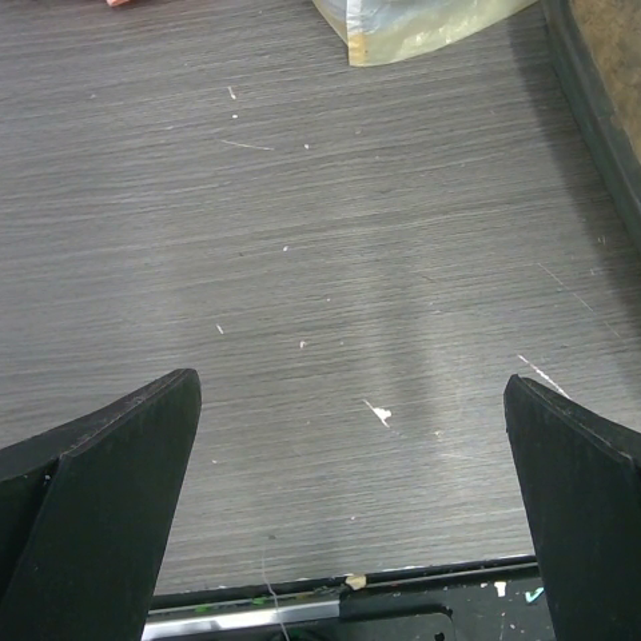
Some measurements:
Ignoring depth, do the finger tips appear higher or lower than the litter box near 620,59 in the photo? lower
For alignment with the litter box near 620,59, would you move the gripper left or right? right
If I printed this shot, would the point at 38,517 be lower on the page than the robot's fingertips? yes
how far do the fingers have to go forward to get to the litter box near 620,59 approximately 20.0 cm
